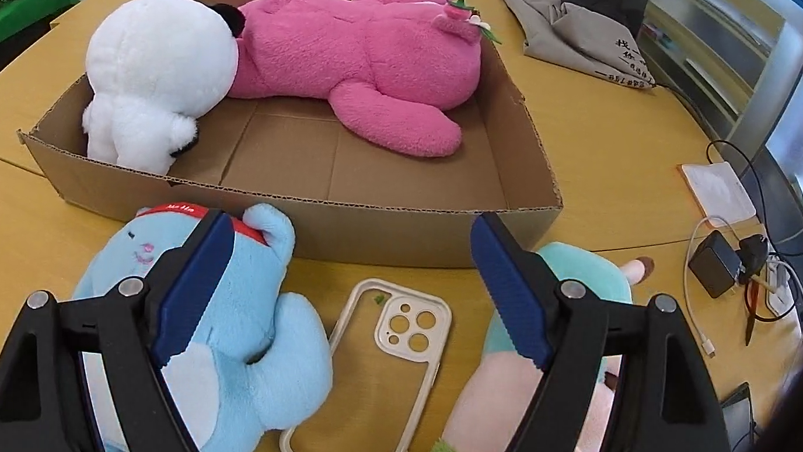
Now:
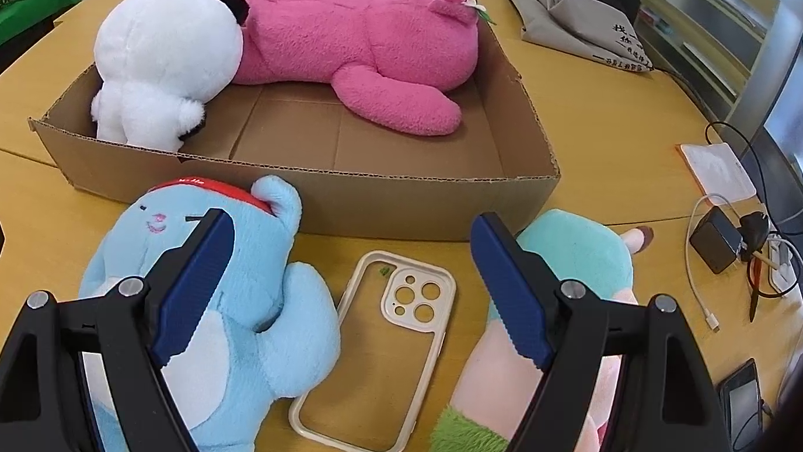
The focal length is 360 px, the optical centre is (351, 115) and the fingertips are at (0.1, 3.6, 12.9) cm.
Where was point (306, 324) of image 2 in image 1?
[297, 356]
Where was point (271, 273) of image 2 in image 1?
[262, 304]
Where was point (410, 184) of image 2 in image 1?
[408, 215]
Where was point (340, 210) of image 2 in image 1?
[335, 237]
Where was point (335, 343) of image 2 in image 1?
[327, 373]
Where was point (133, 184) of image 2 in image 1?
[123, 202]
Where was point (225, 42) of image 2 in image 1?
[219, 56]
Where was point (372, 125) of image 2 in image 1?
[370, 145]
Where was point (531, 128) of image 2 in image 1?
[534, 154]
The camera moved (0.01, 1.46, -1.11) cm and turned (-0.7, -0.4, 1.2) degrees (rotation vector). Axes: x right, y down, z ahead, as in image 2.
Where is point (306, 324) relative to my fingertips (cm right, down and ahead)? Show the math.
Same point in image 1: (297, 356)
Lens distortion: too large to triangulate
Depth: about 17.8 cm
Right of the camera: about -2.6 cm
Down from the camera: about 11.9 cm
From the fingertips = (right, down, depth) - fingertips = (-2.6, 11.9, 17.8) - (0.1, 3.6, 12.9) = (-2.7, 8.3, 4.9) cm
Would the fingertips close on that exact spot? no
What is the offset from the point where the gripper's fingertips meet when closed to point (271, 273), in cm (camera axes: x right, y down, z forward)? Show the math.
Same point in image 1: (262, 304)
Lens distortion: too large to triangulate
Depth: about 18.9 cm
Right of the camera: about -4.6 cm
Down from the camera: about 9.1 cm
From the fingertips = (right, down, depth) - fingertips = (-4.6, 9.1, 18.9) - (0.1, 3.6, 12.9) = (-4.7, 5.5, 6.0) cm
Would the fingertips close on that exact spot? no
